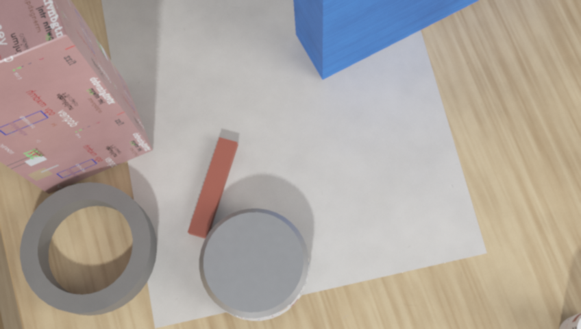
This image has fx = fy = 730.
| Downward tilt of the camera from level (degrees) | 74 |
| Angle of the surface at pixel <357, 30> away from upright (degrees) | 0 |
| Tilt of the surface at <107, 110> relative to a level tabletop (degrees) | 90 |
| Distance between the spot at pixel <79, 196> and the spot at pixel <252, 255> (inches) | 5.9 |
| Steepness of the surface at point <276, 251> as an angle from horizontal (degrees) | 0 |
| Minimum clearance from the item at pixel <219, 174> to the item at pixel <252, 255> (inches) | 0.2 |
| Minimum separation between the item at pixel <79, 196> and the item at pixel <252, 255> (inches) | 1.6 |
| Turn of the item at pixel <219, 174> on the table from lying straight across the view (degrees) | 74 |
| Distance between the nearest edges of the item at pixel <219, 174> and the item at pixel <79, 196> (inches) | 1.1 |
